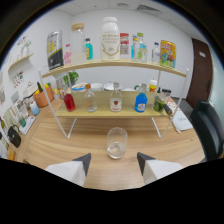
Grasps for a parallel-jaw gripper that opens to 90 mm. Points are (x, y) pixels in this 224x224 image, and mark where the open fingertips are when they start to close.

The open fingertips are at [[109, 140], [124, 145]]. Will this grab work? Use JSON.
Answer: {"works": false, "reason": "too_narrow"}

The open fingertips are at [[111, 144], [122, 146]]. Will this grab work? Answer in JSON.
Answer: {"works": false, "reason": "too_narrow"}

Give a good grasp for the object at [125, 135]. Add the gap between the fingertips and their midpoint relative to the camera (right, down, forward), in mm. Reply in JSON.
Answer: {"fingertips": [[104, 139], [130, 141]], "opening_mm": 83, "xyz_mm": [18, 92, 272]}

